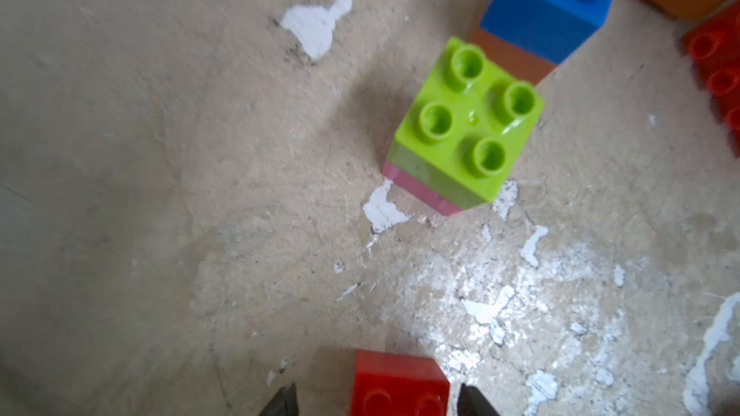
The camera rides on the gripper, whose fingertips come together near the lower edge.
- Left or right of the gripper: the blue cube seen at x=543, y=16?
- It's right for the blue cube seen at x=543, y=16.
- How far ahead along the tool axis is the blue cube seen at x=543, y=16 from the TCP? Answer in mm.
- 44 millimeters from the fingertips.
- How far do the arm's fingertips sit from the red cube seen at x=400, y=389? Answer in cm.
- The gap is 0.7 centimeters.
